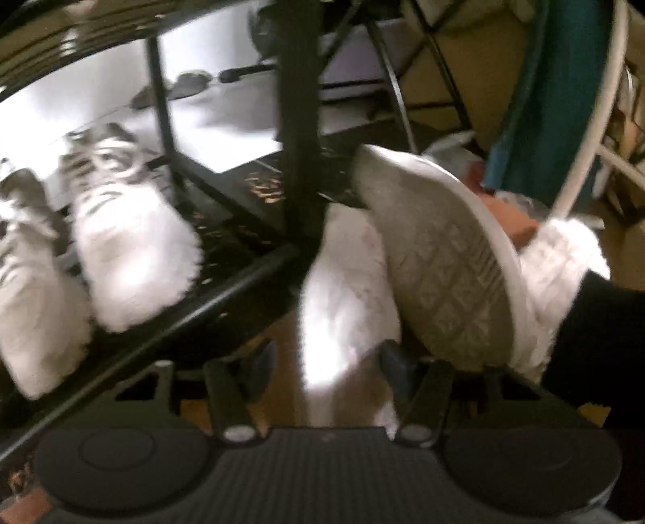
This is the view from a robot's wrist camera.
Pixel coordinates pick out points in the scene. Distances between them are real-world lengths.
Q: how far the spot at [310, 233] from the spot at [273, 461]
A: 17.8 cm.
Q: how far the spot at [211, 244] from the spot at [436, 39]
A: 54.6 cm.
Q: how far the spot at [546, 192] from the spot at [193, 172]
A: 45.7 cm.
